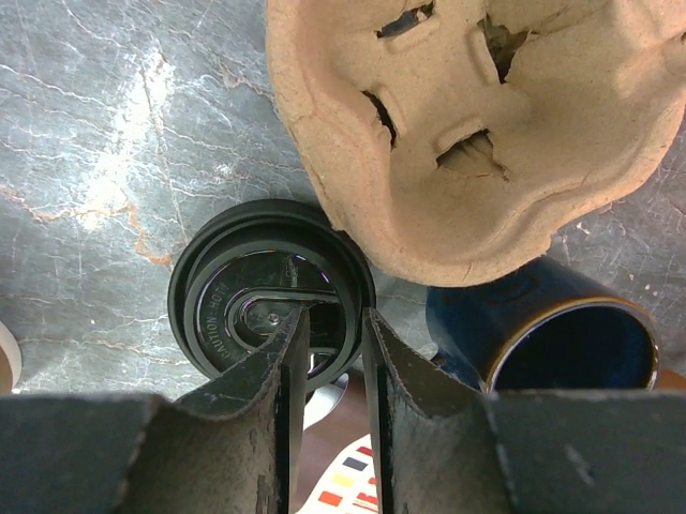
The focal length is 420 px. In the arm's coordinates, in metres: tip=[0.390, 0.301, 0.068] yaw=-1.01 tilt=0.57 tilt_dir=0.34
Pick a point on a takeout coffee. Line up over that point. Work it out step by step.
Takeout coffee: pixel (230, 295)
Going straight down, the gripper lands at: (328, 293)
Error right in the picture ≈ -0.039 m
Error up in the picture ≈ 0.001 m
Picture right, in the arm's axes = (cos(yaw), sin(yaw)) = (cos(-1.01), sin(-1.01)) = (0.532, -0.847)
Picture up, in the arm's axes = (-sin(yaw), cos(yaw)) = (0.847, 0.532)
Move = error right × picture right + error up × picture up = -0.039 × (0.532, -0.847) + 0.001 × (0.847, 0.532) = (-0.020, 0.034) m
Target = tip + move = (0.390, 0.301) + (-0.020, 0.034) = (0.370, 0.335) m
Distance to move = √((-0.020)² + 0.034²) = 0.039 m
Lined up to begin with (within 0.02 m)? 0.039 ≥ 0.02, so no
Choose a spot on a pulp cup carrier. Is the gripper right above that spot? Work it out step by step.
Pulp cup carrier: pixel (483, 130)
Going straight down, the gripper lands at: (328, 293)
Error right in the picture ≈ 0.058 m
Error up in the picture ≈ 0.063 m
Picture right, in the arm's axes = (cos(yaw), sin(yaw)) = (cos(-1.01), sin(-1.01)) = (0.532, -0.847)
Picture up, in the arm's axes = (-sin(yaw), cos(yaw)) = (0.847, 0.532)
Move = error right × picture right + error up × picture up = 0.058 × (0.532, -0.847) + 0.063 × (0.847, 0.532) = (0.084, -0.016) m
Target = tip + move = (0.390, 0.301) + (0.084, -0.016) = (0.474, 0.285) m
Distance to move = √(0.084² + (-0.016)²) = 0.086 m
Lined up (within 0.02 m)? 0.086 ≥ 0.02, so no
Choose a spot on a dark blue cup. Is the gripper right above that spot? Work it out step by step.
Dark blue cup: pixel (536, 354)
Going straight down, the gripper lands at: (328, 293)
Error right in the picture ≈ 0.088 m
Error up in the picture ≈ -0.029 m
Picture right, in the arm's axes = (cos(yaw), sin(yaw)) = (cos(-1.01), sin(-1.01)) = (0.532, -0.847)
Picture up, in the arm's axes = (-sin(yaw), cos(yaw)) = (0.847, 0.532)
Move = error right × picture right + error up × picture up = 0.088 × (0.532, -0.847) + (-0.029) × (0.847, 0.532) = (0.022, -0.090) m
Target = tip + move = (0.390, 0.301) + (0.022, -0.090) = (0.412, 0.211) m
Distance to move = √(0.022² + (-0.090)²) = 0.093 m
Lined up (within 0.02 m)? 0.093 ≥ 0.02, so no
